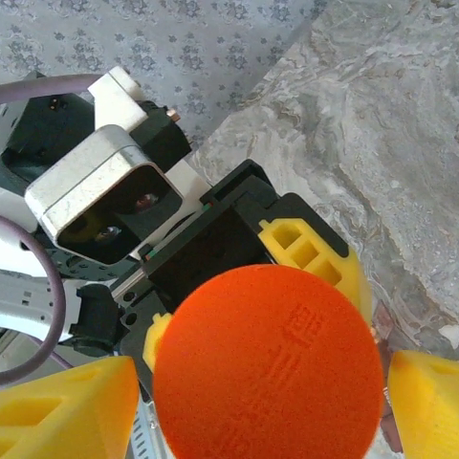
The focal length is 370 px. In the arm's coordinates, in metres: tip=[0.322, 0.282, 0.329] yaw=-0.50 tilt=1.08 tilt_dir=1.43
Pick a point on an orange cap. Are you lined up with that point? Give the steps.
Orange cap: at (267, 369)
Spot straight below the gripper: (262, 371)
Gap right in the picture ≈ 0.012 m
Gap up in the picture ≈ -0.003 m
Picture right, in the arm's axes = (cos(yaw), sin(yaw)) = (cos(-0.50), sin(-0.50)) = (0.878, -0.479)
Picture up, in the arm's axes = (-sin(yaw), cos(yaw)) = (0.479, 0.878)
Move = gap right · picture right + gap up · picture up = 0.012 · (0.878, -0.479) + (-0.003) · (0.479, 0.878) = (0.009, -0.008) m
Goal = tip + move = (0.322, 0.282) + (0.009, -0.008) = (0.331, 0.274) m
Distance to move = √(0.009² + (-0.008)²) = 0.012 m
Lined up (within 0.02 m)? 0.012 < 0.02, so yes
